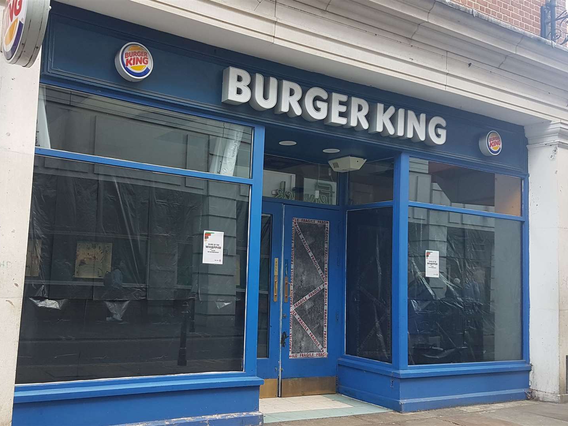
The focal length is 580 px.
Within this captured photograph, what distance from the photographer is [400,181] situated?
25.5 feet

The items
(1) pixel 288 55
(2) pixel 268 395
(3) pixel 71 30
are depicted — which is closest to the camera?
(3) pixel 71 30

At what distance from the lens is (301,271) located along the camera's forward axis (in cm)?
822

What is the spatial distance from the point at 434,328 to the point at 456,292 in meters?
0.67

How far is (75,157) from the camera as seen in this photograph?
5340 millimetres

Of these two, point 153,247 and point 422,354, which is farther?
point 422,354

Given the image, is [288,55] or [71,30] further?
[288,55]

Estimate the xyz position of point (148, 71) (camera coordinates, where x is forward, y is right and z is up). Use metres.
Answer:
(5.75, -1.35, 1.41)

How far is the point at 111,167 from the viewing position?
5.57m

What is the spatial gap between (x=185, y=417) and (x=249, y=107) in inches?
132

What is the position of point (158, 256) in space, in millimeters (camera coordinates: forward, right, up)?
(5817, -1266, -437)

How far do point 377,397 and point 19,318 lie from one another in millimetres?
4750

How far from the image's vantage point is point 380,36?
22.9 feet

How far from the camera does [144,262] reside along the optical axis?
571cm

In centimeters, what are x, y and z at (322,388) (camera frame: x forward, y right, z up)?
(817, 54, -249)

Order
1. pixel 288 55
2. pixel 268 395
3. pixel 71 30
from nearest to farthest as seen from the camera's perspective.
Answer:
pixel 71 30
pixel 288 55
pixel 268 395

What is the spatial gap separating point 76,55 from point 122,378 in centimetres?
308

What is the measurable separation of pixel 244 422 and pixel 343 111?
3776mm

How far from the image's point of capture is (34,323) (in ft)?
16.5

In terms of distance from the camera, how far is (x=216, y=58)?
6214mm

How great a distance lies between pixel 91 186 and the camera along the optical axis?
545 cm

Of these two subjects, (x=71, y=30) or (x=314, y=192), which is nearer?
(x=71, y=30)

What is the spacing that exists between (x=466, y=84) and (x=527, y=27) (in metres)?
2.09
